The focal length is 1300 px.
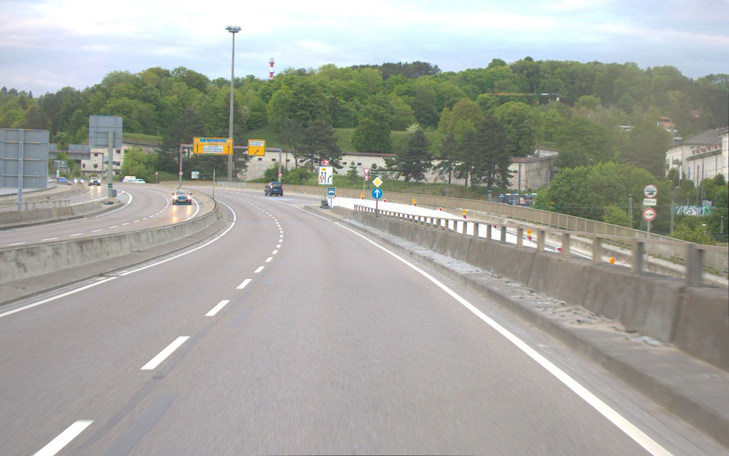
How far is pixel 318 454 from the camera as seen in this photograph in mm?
8065

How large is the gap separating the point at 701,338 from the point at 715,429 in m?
3.14

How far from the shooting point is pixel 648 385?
10615 millimetres

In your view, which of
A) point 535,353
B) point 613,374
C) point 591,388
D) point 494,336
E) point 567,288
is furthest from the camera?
point 567,288

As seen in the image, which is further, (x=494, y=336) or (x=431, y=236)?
(x=431, y=236)

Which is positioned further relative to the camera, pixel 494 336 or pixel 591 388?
pixel 494 336

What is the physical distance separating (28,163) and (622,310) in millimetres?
67036

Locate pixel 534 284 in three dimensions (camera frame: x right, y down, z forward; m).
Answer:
(2.93, 1.03, 22.12)

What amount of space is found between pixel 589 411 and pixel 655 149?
169 feet

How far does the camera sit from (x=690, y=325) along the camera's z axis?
12.1 metres

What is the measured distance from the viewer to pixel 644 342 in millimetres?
12969

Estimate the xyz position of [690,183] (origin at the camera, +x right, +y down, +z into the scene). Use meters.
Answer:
(15.00, -1.82, 59.41)

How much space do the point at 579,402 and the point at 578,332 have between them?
3.83 m

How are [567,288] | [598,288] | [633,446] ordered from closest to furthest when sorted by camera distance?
1. [633,446]
2. [598,288]
3. [567,288]

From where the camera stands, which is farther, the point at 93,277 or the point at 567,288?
the point at 93,277

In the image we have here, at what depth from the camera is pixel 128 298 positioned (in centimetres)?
2099

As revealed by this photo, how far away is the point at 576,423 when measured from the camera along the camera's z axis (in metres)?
9.22

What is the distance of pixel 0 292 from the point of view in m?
20.4

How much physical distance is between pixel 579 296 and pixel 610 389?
23.0 feet

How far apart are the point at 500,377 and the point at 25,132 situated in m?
69.9

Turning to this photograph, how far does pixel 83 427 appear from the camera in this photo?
29.3 ft

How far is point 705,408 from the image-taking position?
8.98 meters

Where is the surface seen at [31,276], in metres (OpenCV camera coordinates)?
(-6.01, 0.95, 23.63)
